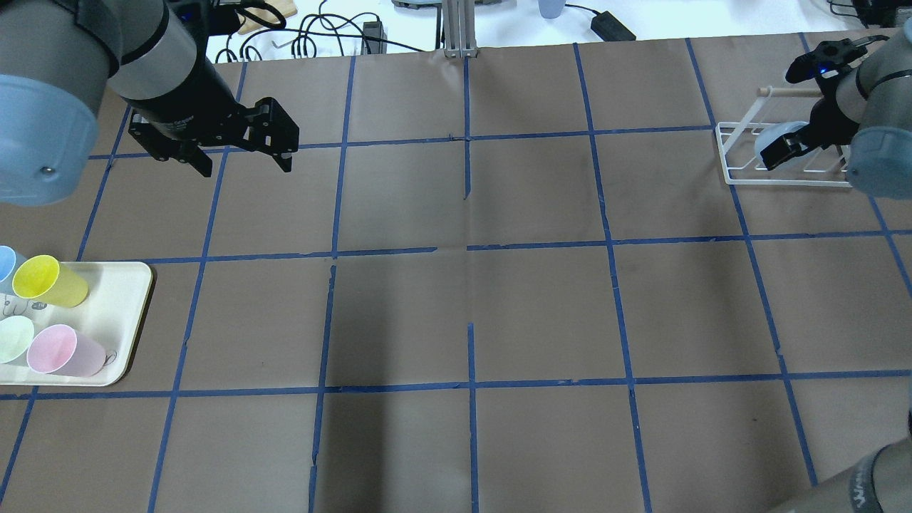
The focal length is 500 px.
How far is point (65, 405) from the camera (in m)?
0.803
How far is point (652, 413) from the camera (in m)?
0.752
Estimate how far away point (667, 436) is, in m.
0.740
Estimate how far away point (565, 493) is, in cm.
71.3
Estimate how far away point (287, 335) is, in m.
0.835
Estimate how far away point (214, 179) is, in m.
0.979
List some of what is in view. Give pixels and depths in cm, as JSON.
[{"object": "blue cup on desk", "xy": [551, 9], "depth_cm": 119.1}, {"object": "pale green plastic cup", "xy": [17, 333], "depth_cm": 80.9}, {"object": "black power adapter", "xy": [605, 25], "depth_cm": 116.6}, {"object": "aluminium frame post", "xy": [459, 19], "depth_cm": 97.6}, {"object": "cream plastic tray", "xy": [112, 308], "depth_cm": 86.9}, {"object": "pink plastic cup", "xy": [59, 349], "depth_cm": 80.0}]
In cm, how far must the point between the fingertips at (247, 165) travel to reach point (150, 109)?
16.3
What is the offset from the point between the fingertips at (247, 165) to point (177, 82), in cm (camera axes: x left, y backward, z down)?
-1.9, 17.4, -3.3
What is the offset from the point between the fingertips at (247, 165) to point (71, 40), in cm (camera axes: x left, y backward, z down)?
-2.3, 28.6, -1.7
